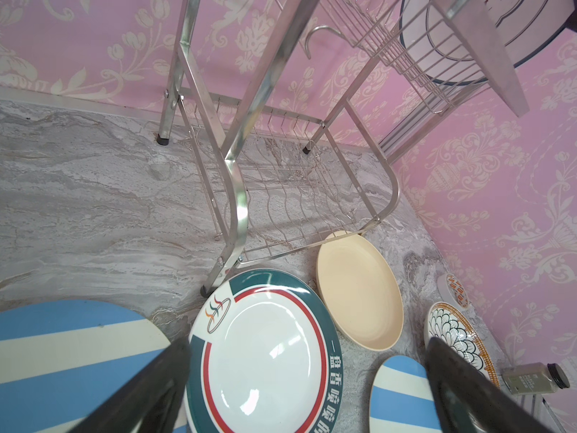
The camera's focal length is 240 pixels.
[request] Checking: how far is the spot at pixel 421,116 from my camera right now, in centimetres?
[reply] About 75.0 centimetres.
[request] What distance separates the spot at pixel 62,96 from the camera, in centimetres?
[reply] About 35.6 centimetres.
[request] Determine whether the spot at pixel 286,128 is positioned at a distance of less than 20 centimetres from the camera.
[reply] Nope.
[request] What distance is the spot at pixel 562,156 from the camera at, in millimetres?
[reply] About 529 millimetres.
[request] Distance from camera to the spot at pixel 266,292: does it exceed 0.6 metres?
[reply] Nope.
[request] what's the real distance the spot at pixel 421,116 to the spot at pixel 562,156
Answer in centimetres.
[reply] About 35.9 centimetres.
